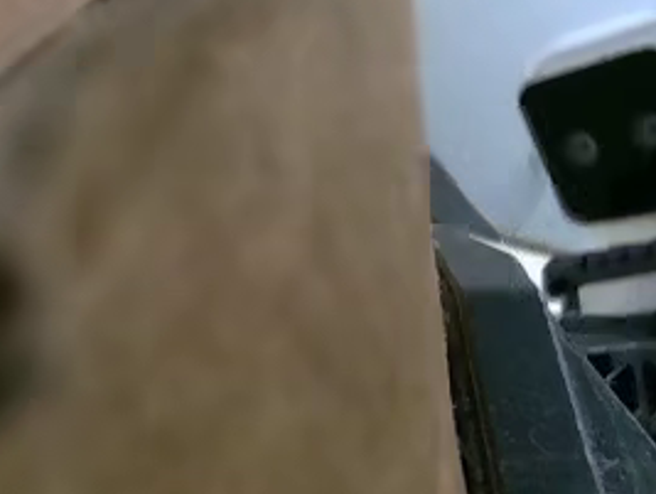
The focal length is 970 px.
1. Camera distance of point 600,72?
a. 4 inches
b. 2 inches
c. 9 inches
c
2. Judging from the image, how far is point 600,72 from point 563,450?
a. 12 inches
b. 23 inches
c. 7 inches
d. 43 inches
c
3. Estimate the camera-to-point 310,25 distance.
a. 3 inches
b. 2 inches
a
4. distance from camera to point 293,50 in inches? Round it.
3 inches.
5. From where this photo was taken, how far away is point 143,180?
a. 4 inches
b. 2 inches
b
